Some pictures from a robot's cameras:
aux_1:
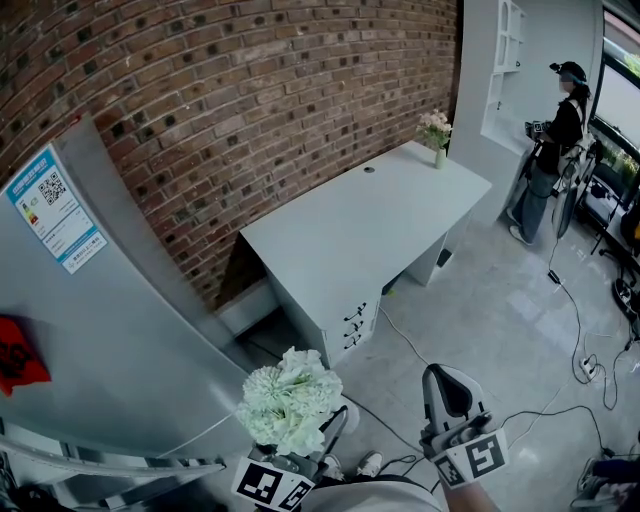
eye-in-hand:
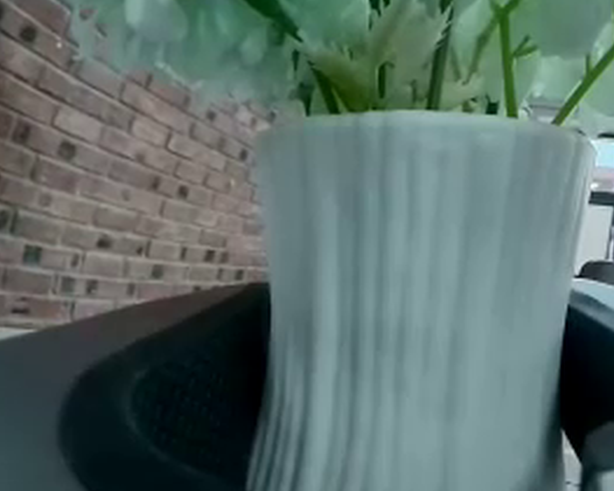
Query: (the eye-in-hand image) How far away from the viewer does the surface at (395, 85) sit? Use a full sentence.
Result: The distance from the camera to the surface at (395, 85) comes out to 0.078 meters.
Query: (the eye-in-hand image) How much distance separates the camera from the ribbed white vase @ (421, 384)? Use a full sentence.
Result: The camera sees the ribbed white vase @ (421, 384) at a depth of 0.081 meters.
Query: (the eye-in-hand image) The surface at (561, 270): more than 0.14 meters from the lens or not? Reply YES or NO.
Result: NO
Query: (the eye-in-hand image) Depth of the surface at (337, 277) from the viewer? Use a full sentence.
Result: Seen from the camera, the surface at (337, 277) lies at a depth of 0.080 meters.
